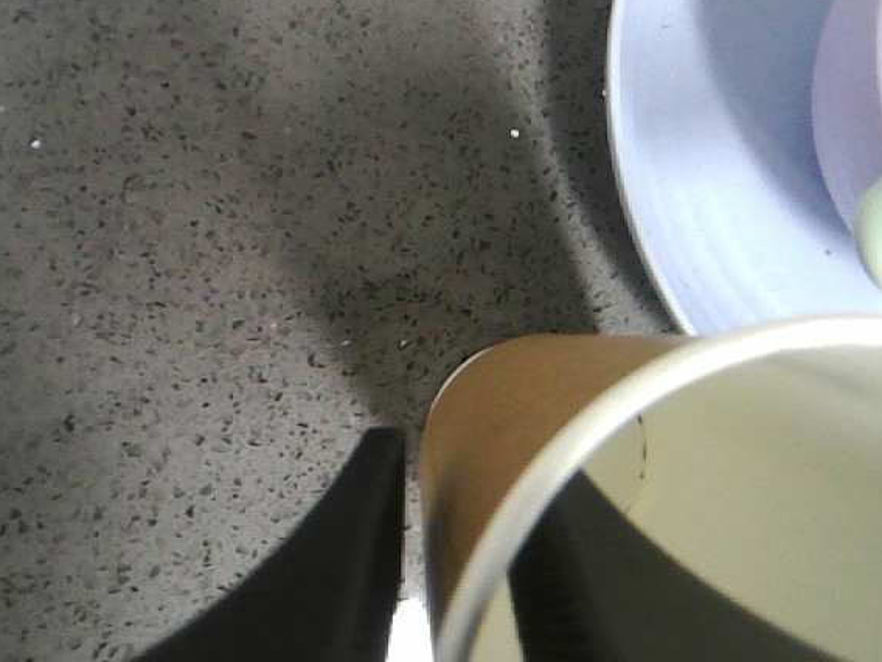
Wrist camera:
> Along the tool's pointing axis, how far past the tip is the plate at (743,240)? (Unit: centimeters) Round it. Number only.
9
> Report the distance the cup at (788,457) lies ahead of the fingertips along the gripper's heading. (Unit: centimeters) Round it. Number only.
1
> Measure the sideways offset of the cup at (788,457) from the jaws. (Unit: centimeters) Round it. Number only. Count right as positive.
6
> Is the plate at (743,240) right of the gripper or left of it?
right
